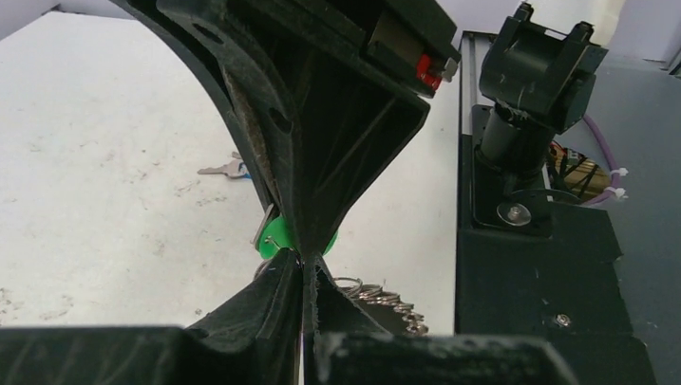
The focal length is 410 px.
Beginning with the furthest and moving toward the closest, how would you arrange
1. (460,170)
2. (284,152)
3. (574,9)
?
(460,170)
(574,9)
(284,152)

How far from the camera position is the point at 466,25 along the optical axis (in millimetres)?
661

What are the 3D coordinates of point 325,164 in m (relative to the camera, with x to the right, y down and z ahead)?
(-0.006, -0.010, 0.150)

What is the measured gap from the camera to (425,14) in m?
0.119

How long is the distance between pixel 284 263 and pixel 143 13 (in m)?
0.079

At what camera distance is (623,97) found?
55.3cm

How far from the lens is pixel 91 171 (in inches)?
16.42

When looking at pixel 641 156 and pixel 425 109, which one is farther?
pixel 641 156

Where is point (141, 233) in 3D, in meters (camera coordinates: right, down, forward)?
(-0.181, 0.037, 0.361)

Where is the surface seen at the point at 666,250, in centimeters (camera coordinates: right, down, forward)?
(28.7, 5.2, 37.4)

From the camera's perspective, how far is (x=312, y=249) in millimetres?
169

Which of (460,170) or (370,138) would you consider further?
(460,170)

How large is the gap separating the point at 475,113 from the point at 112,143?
16.68 inches

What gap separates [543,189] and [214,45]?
0.394 meters

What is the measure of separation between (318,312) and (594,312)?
320 millimetres

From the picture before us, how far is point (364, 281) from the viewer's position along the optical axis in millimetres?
337

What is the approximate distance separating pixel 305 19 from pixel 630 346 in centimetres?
34.1

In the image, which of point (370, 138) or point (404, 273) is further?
point (404, 273)

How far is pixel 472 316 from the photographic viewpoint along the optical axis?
12.51 inches

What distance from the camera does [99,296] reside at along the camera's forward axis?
31.4 cm

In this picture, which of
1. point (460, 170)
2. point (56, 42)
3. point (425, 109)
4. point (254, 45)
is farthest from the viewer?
point (56, 42)

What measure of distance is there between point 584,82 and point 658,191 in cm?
17.8

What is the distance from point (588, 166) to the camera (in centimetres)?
45.3
